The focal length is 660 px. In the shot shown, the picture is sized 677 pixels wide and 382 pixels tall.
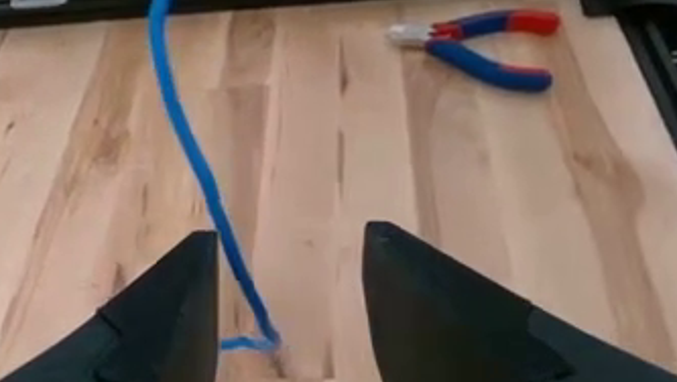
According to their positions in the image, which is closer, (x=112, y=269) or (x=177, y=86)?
(x=112, y=269)

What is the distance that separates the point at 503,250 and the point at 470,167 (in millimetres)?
55

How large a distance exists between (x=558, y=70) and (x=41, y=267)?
1.090 ft

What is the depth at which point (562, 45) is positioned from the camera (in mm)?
444

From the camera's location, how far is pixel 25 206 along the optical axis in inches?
15.00

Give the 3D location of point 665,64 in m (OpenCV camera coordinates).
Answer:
(0.195, -0.078, 0.431)

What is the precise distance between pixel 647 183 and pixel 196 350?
34.0cm

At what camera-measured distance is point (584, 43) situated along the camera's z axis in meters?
0.44

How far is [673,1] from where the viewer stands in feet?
1.50

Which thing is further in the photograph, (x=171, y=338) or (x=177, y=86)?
(x=177, y=86)

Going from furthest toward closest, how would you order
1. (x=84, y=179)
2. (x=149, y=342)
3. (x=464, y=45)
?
(x=464, y=45) > (x=84, y=179) > (x=149, y=342)

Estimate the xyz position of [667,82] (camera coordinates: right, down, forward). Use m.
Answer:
(0.191, -0.065, 0.420)

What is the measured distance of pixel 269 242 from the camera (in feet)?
1.18

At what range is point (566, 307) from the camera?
1.089 ft

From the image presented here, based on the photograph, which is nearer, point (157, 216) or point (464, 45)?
point (157, 216)

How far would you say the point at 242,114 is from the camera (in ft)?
1.38

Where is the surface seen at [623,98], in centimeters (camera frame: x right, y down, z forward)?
(16.3, -5.5, 41.3)

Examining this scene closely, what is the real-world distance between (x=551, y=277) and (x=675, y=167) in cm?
10.0

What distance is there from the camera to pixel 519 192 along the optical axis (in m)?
0.37

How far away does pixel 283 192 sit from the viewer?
1.247 ft

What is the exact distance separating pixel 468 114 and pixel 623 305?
13.7cm

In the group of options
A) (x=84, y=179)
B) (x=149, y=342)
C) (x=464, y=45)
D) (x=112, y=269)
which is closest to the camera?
(x=149, y=342)

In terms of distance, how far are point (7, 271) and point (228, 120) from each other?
162mm
